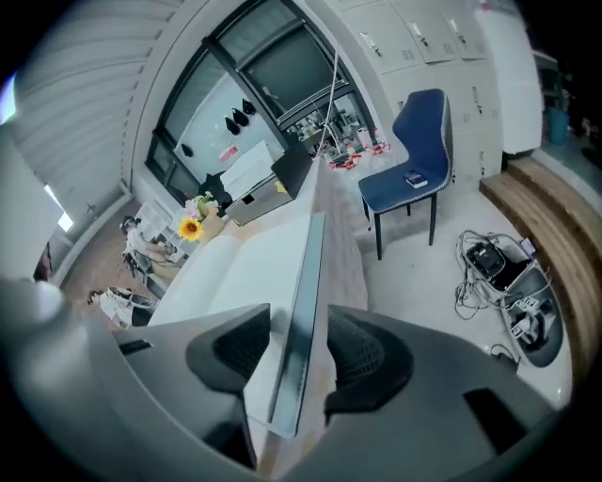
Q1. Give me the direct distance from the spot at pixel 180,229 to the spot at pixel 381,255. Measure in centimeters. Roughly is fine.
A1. 104

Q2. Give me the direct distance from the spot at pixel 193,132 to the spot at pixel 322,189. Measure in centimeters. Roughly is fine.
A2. 249

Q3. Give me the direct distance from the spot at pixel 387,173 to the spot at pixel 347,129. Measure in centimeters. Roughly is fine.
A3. 124

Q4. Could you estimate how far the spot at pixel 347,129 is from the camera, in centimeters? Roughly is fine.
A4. 150

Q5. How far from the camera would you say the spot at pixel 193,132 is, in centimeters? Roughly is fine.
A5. 152

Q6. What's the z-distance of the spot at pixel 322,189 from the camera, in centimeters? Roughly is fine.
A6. 31

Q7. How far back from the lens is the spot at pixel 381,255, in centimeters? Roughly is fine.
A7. 83

